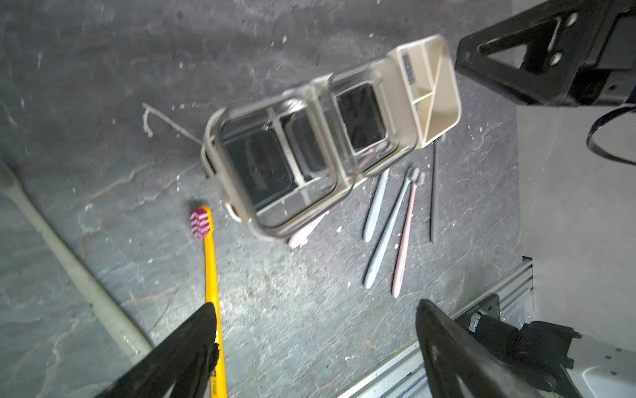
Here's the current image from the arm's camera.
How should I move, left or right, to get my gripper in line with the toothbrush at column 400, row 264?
right
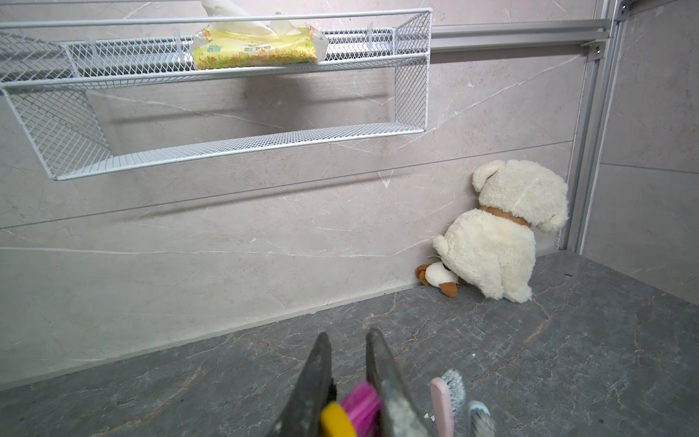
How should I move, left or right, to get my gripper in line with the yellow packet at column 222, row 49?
left
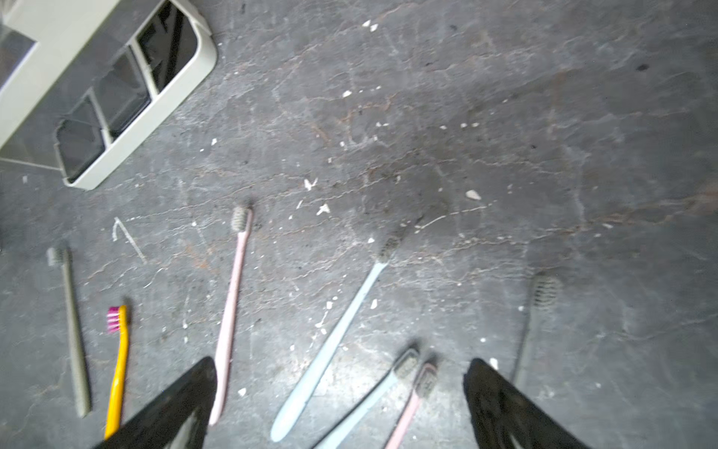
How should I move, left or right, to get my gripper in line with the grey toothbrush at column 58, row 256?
left
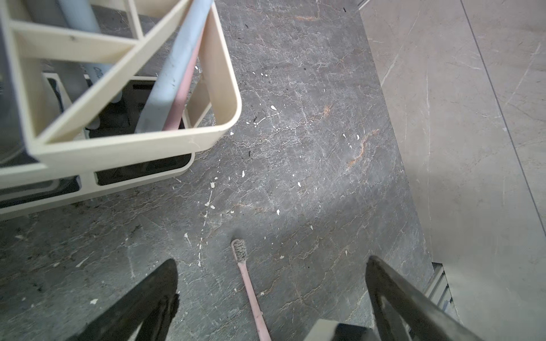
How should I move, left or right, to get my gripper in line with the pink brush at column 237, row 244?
left
